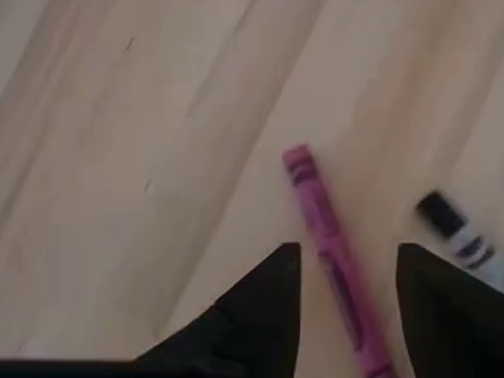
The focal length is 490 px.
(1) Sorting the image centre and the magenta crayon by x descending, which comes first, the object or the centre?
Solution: the object
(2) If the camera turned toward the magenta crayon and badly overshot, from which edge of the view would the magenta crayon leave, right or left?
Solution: left
